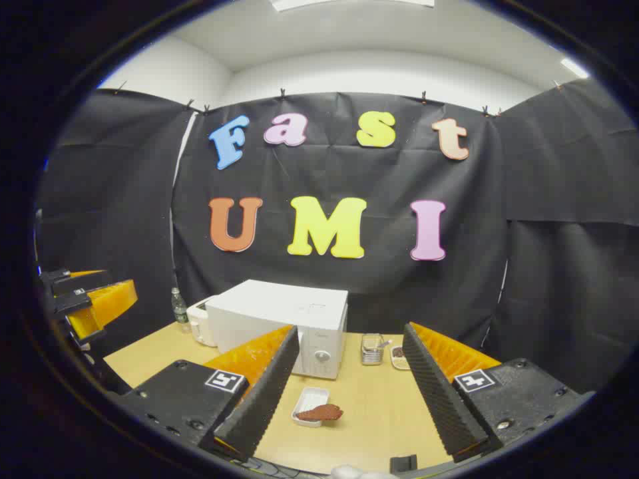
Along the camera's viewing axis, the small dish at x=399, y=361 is 58.7 cm out.
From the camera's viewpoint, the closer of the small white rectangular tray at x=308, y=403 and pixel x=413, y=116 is the small white rectangular tray at x=308, y=403.
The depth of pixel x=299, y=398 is 41.6 cm.
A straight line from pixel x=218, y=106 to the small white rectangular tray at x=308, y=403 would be 175.4 cm long.
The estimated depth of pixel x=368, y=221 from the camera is 97.8 cm.
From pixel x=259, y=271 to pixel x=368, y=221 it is 62.4 cm.
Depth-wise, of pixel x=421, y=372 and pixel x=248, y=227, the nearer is pixel x=421, y=372.
